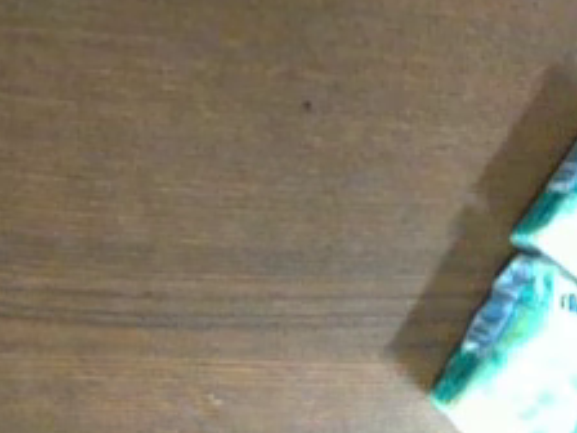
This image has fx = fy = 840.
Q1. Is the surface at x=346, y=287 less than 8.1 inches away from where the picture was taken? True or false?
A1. false

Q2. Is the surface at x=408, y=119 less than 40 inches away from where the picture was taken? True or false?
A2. true

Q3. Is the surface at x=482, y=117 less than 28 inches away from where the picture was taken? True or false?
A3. true

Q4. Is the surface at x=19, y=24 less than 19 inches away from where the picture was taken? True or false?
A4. true

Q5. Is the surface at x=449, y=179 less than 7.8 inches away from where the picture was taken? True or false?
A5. false

